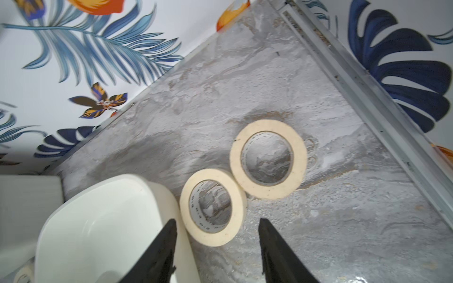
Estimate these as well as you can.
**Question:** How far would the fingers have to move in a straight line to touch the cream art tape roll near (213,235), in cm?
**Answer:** 18.9

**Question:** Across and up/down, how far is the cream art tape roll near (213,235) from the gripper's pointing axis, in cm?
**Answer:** left 1.1, then down 15.8

